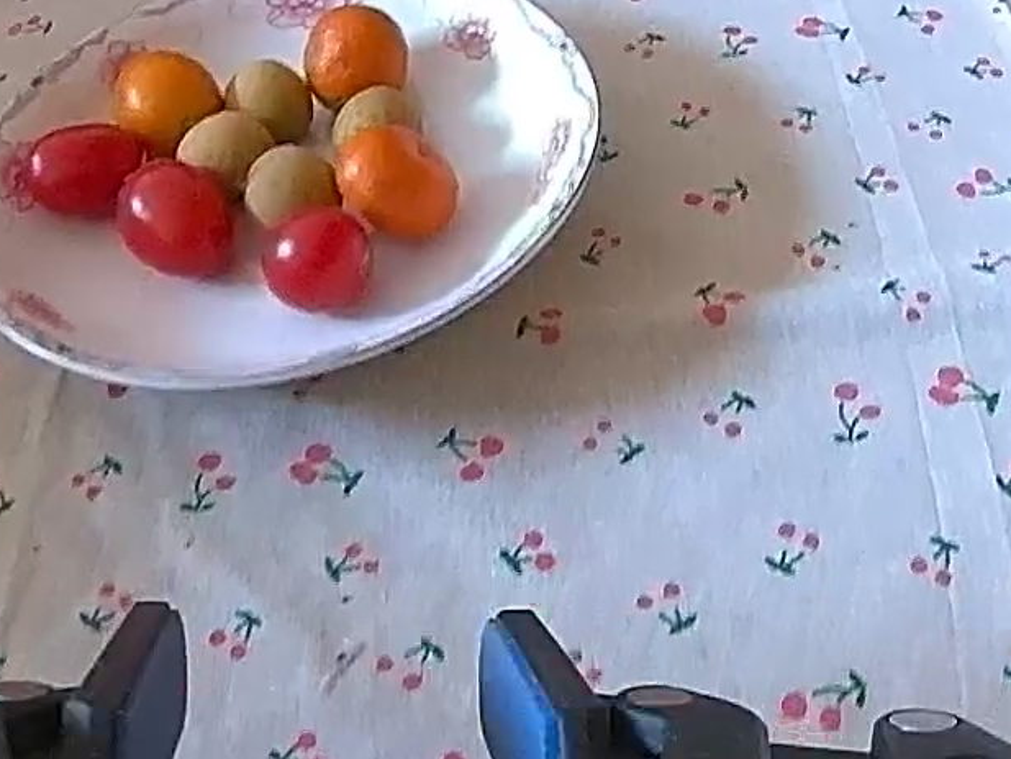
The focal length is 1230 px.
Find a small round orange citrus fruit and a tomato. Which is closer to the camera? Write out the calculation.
Small round orange citrus fruit: at (166, 89), depth: about 36.2 cm
Tomato: at (174, 223), depth: about 32.9 cm
Depths: 32.9 < 36.2
Closer to the camera: tomato
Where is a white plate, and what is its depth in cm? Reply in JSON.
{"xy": [502, 89], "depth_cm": 35.9}
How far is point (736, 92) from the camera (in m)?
0.36
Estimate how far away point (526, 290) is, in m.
0.32
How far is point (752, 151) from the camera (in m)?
0.34
